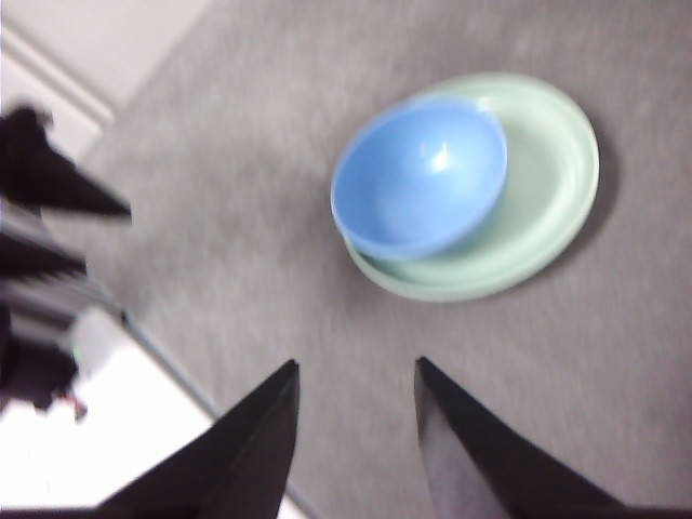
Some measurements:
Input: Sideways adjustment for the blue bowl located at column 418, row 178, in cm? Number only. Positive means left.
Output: -5.5
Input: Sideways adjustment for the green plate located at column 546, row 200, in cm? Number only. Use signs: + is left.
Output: -14.2
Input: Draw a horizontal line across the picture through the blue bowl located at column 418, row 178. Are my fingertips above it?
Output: no
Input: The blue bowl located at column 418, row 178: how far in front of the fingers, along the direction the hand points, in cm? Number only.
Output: 30.8
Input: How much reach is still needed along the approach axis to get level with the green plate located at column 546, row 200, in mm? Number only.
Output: 249
